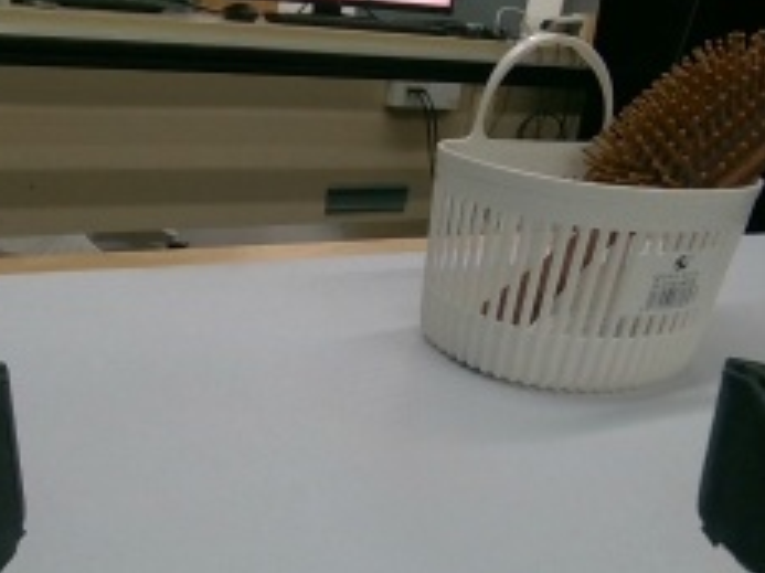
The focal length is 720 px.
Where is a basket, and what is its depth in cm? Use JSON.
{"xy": [577, 266], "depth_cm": 31.3}
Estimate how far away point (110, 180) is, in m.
1.457
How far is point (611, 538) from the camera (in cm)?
24.9
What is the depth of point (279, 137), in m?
1.551
